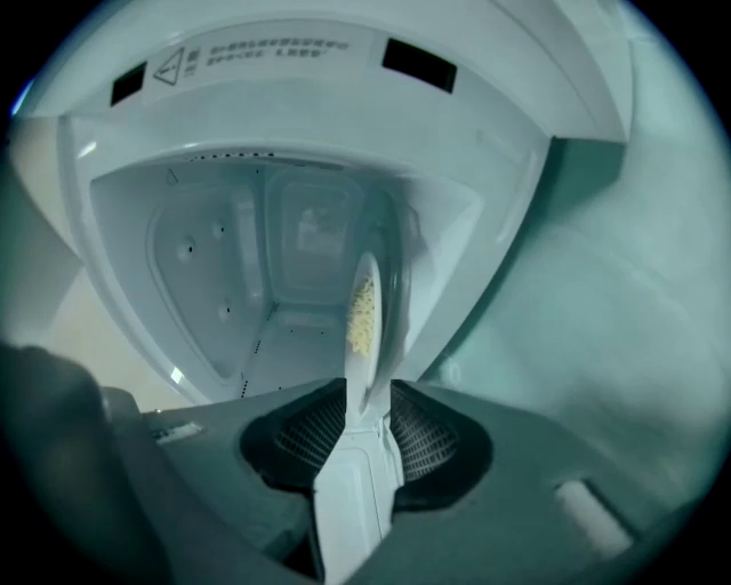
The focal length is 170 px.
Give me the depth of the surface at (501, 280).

87 mm

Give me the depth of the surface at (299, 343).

314 mm

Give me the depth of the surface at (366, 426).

205 mm

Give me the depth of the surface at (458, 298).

86 mm

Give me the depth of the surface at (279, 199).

235 mm

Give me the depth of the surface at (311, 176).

220 mm

